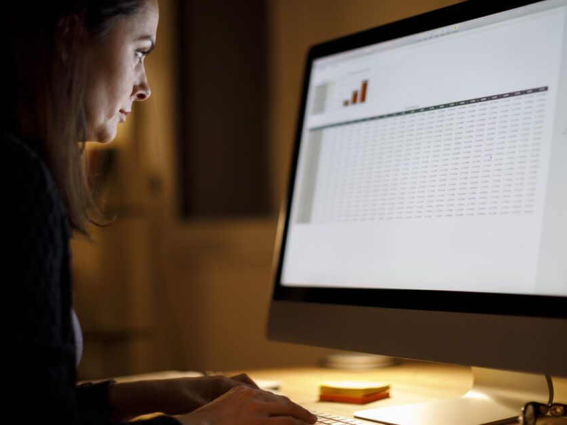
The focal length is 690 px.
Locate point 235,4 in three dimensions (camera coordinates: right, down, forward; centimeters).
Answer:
(-20, -86, 286)

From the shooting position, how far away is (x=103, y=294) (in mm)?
2757

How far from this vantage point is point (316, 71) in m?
1.13

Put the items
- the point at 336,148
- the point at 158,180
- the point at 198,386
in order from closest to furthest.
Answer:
the point at 198,386 < the point at 336,148 < the point at 158,180

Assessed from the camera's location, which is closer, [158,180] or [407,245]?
[407,245]

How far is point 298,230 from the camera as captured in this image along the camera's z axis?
3.59 ft

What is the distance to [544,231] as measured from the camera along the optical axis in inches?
30.0

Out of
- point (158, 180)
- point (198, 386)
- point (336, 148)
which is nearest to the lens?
point (198, 386)

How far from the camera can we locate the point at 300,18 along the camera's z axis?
8.54 feet

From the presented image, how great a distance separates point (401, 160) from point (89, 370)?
2.15 metres

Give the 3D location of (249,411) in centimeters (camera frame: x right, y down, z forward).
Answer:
(-4, 21, 73)

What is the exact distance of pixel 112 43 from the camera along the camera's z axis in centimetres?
84

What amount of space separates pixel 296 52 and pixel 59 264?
2.06 meters

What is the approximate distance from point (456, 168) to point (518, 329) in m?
0.22

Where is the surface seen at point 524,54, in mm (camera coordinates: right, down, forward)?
(291, -191, 831)

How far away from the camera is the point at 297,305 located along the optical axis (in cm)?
106

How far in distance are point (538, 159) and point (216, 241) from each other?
2.05 metres

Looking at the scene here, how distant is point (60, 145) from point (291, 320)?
0.47 meters

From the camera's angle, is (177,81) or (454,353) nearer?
(454,353)

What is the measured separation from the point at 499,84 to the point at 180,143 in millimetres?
2104

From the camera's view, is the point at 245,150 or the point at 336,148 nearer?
the point at 336,148

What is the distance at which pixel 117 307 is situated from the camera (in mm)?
2767

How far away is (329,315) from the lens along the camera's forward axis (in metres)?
1.00
